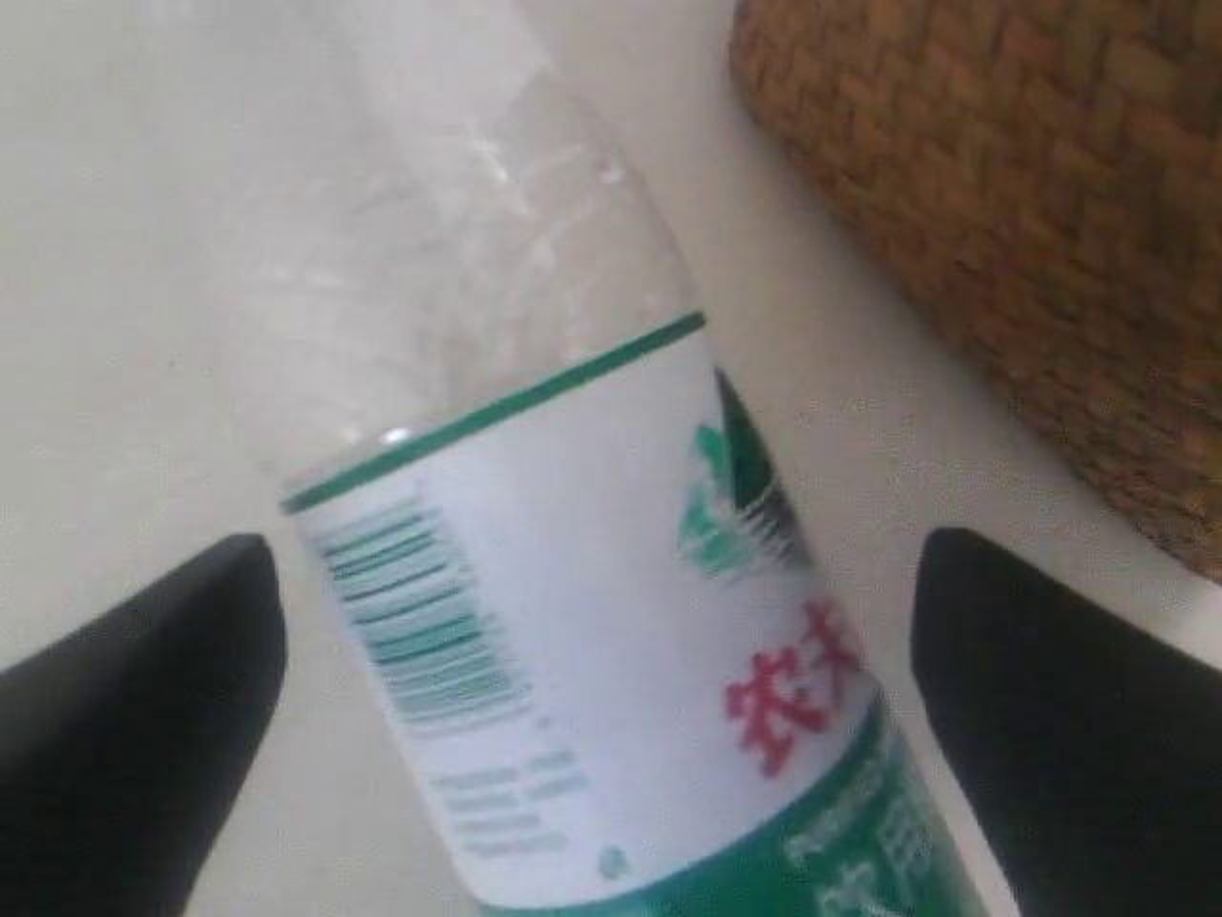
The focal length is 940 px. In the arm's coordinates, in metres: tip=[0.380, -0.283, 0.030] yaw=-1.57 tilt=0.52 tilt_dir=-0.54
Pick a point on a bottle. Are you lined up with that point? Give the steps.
Bottle: pixel (573, 631)
Where the gripper would land: (620, 666)
Error right in the image ≈ -0.013 m
Error up in the image ≈ 0.009 m
Image right, in the arm's axes = (cos(yaw), sin(yaw)) = (cos(-1.57), sin(-1.57)) = (0.001, -1.000)
Image up, in the arm's axes = (-sin(yaw), cos(yaw)) = (1.000, 0.001)
Move = error right × image right + error up × image up = -0.013 × (0.001, -1.000) + 0.009 × (1.000, 0.001) = (0.009, 0.013) m
Target = tip + move = (0.380, -0.283) + (0.009, 0.013) = (0.389, -0.270) m
Distance to move = √(0.009² + 0.013²) = 0.016 m
Lined up (within 0.02 m)? 0.016 < 0.02, so yes
